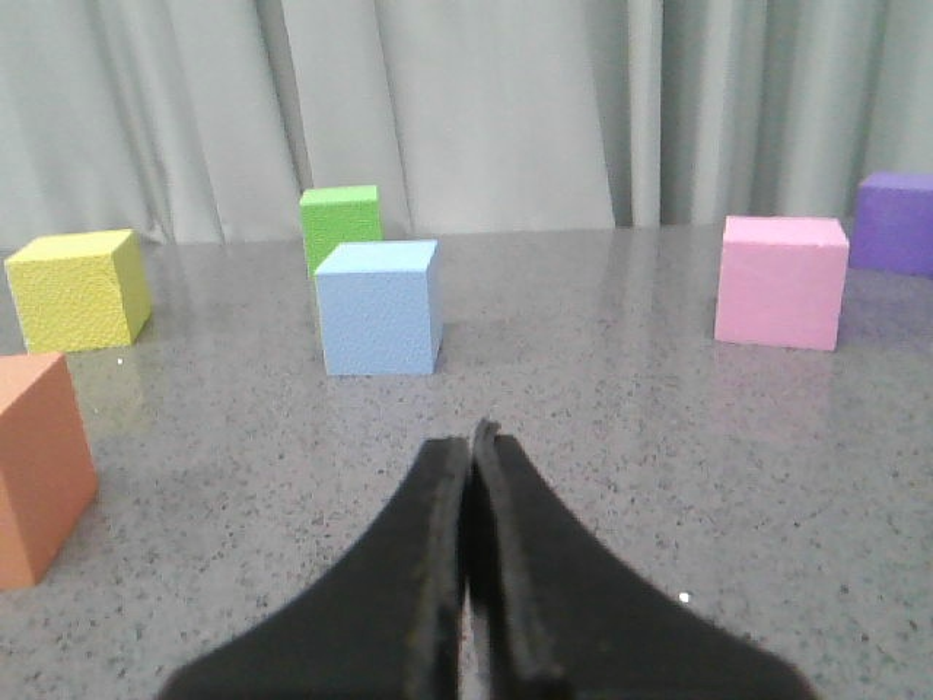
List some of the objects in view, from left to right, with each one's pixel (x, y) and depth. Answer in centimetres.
orange block: [48, 477], 26.4 cm
yellow block: [72, 292], 43.8 cm
white curtain: [166, 120], 68.2 cm
green block: [333, 216], 55.5 cm
light blue block: [378, 302], 38.0 cm
pink block: [782, 279], 39.3 cm
purple block: [892, 231], 51.3 cm

